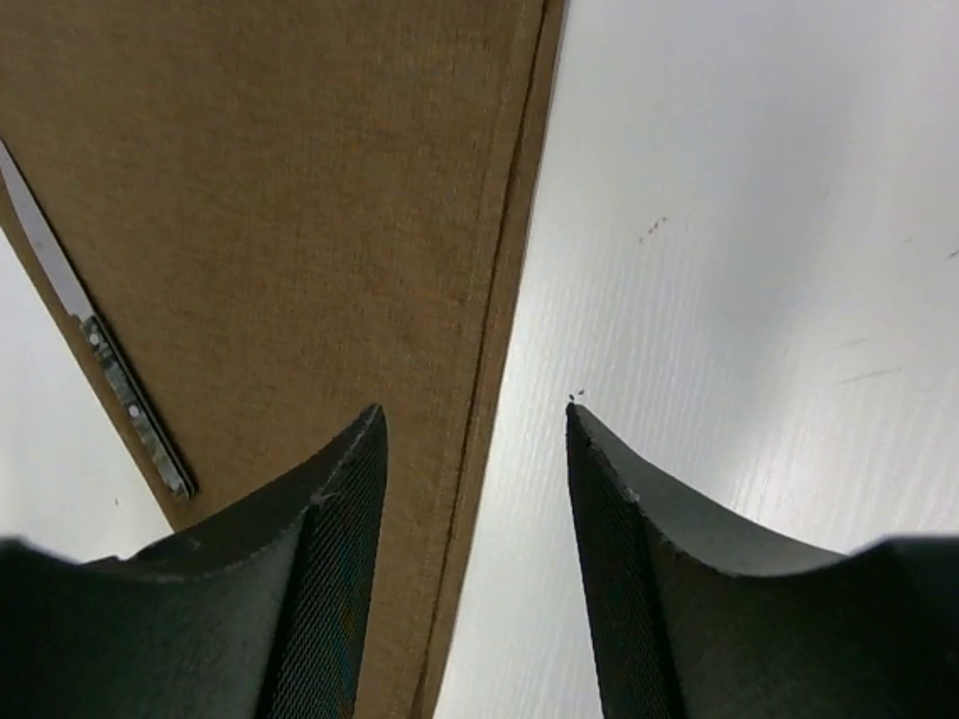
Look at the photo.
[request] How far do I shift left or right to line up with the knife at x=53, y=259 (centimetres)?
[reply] From here, 24.5 centimetres left.
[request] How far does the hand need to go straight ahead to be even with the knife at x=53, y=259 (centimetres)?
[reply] Estimated 19.1 centimetres.
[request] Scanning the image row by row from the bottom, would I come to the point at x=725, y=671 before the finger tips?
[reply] Yes.
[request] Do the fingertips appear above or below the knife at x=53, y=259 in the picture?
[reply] In the picture, the fingertips are below the knife at x=53, y=259.
